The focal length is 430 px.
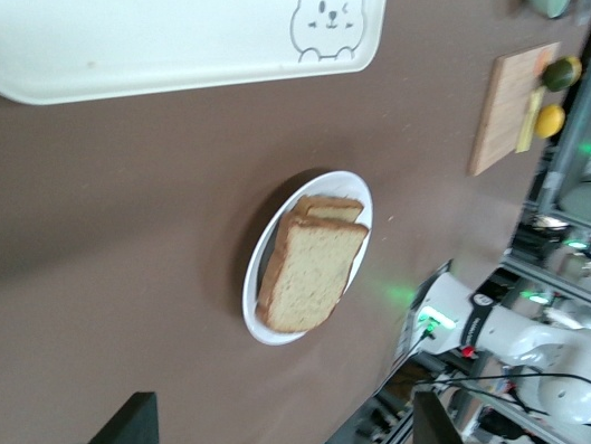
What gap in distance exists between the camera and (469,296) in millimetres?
956

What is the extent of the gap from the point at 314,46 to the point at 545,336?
2.583 ft

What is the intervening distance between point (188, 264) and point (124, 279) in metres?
0.06

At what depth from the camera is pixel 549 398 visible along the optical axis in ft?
2.56

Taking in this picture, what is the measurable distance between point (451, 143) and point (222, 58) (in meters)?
0.55

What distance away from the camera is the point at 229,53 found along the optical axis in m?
0.35

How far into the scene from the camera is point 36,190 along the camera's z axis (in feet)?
0.94

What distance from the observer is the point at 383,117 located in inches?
22.41

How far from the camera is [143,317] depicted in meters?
0.39

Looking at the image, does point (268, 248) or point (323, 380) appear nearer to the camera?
point (268, 248)

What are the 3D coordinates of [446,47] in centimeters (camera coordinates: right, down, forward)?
(22.0, -25.3, 62.5)

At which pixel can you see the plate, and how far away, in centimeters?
(251,298), 46.9 centimeters

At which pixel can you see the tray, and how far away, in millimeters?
(122, 29), 287 millimeters

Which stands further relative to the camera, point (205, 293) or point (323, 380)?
point (323, 380)

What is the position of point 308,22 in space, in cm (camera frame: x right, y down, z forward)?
(1.3, -18.4, 40.4)

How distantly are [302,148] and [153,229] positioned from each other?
0.604 feet

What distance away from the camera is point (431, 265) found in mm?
958

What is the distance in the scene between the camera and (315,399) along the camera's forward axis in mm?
754

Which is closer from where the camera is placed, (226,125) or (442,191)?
(226,125)
